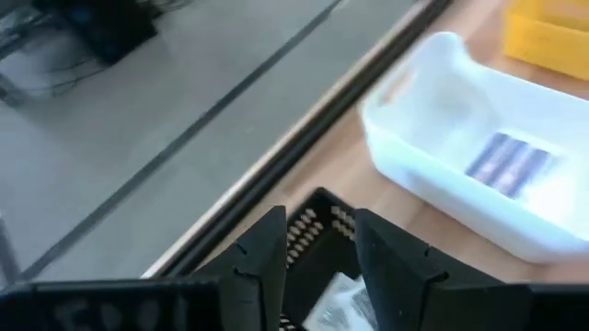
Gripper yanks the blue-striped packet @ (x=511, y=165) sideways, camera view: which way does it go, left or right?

Left.

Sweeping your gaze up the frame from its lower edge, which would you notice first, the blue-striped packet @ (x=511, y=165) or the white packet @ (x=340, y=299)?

The white packet.

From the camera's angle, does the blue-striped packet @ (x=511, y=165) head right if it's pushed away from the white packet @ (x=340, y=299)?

Yes.

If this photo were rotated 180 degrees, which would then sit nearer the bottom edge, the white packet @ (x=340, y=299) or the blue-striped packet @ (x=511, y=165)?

The blue-striped packet.

